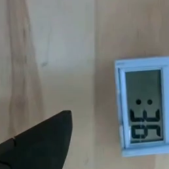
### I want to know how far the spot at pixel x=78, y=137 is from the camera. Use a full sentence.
The depth of the spot at pixel x=78, y=137 is 15 cm.

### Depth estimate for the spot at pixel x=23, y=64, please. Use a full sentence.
In this image, the depth of the spot at pixel x=23, y=64 is roughly 15 cm.

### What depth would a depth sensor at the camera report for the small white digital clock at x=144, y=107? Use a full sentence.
In this image, the depth of the small white digital clock at x=144, y=107 is roughly 13 cm.

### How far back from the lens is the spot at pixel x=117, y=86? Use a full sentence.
In camera coordinates, the spot at pixel x=117, y=86 has a depth of 13 cm.

